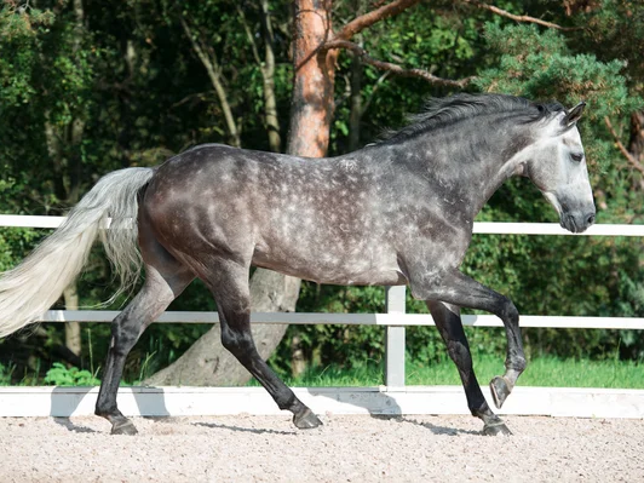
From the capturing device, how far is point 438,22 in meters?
21.8

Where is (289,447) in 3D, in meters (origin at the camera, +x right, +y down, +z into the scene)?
(-0.18, 1.14, 10.32)

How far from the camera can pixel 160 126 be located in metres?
28.9

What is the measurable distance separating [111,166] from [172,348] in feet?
15.1

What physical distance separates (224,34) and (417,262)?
676 inches

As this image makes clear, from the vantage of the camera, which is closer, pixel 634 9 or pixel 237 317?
pixel 237 317

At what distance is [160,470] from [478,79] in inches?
266

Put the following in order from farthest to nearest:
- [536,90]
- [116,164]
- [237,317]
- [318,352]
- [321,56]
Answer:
[116,164] > [318,352] > [321,56] > [536,90] > [237,317]

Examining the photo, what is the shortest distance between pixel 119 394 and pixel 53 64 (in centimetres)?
1176

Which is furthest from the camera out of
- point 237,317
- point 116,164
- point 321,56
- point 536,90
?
point 116,164

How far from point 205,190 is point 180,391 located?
208 centimetres

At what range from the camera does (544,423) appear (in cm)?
1234

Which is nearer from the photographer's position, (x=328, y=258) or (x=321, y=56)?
(x=328, y=258)

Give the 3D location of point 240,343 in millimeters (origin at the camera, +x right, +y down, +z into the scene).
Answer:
(-490, 609, 11179)

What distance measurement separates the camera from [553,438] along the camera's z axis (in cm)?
1113

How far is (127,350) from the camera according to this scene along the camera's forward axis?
11498mm

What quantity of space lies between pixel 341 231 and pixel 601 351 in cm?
1529

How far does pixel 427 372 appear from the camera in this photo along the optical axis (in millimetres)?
17158

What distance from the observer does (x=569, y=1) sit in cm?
1675

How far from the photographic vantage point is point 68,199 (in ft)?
90.6

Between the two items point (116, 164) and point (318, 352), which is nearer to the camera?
point (318, 352)

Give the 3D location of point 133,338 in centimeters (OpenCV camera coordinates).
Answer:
(-116, 60, 1149)

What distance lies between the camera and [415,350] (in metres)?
22.6
